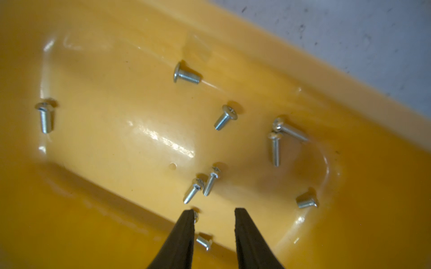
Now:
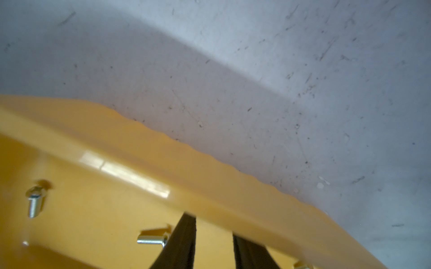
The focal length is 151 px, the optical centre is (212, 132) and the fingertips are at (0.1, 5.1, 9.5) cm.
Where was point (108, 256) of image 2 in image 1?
[113, 178]
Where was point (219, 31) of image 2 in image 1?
out of view
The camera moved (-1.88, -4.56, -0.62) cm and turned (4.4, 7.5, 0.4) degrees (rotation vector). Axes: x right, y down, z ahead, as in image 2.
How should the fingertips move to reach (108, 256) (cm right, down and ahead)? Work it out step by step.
Same point in image 1: (113, 178)
Lens distortion: small
Corrected for the turn = (113, 178) rotated by (-4.4, -7.5, -0.4) degrees = (79, 198)
Disparity in y = 198 - 256 = -58 px
Pixels from centre = 198 - 132 = 66 px
Depth = (focal length × move down - pixels from centre × move ahead) / disparity = (151 × (-4.56) - 66 × (-0.62)) / (-58) = (-688.56 - (-40.92)) / (-58) = -647.64 / (-58) = 11.2 cm
Right of the camera ≈ -7.7 cm
Down from the camera ≈ 8.6 cm
From the fingertips = (right, down, depth) - fingertips = (-7.7, 8.6, 11.2) - (0.1, 5.1, 9.5) = (-7.8, 3.5, 1.7) cm
Between the fingers? no
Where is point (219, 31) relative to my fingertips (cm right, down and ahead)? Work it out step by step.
Same point in image 1: out of view, so can't triangulate
Estimated depth ≈ 9.1 cm
Right of the camera ≈ 0.4 cm
Down from the camera ≈ -5.6 cm
From the fingertips = (right, down, depth) - fingertips = (0.4, -5.6, 9.1) - (0.1, 5.1, 9.5) = (0.3, -10.7, -0.4) cm
Between the fingers? no
